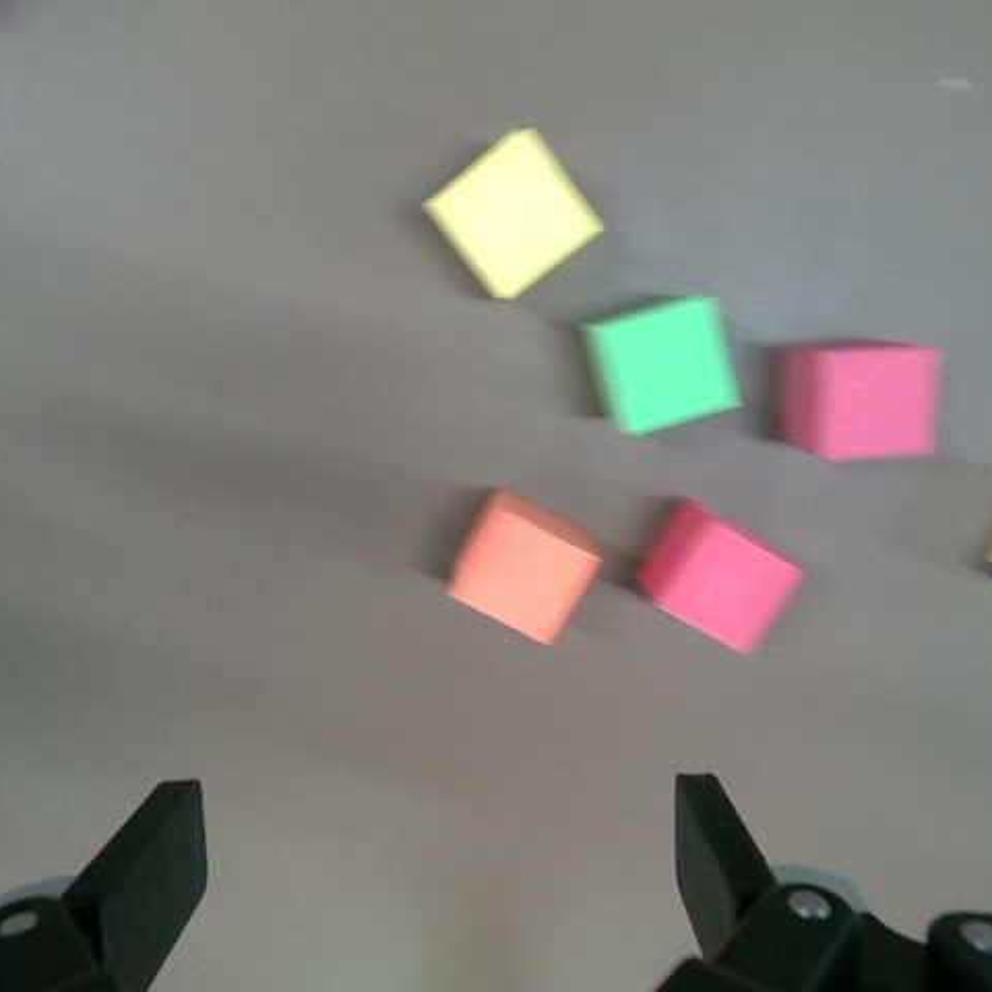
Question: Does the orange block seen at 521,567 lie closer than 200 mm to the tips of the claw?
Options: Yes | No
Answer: No

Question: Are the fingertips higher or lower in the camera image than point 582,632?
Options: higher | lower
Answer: lower

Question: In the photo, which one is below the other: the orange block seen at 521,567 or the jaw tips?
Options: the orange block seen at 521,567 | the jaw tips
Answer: the jaw tips

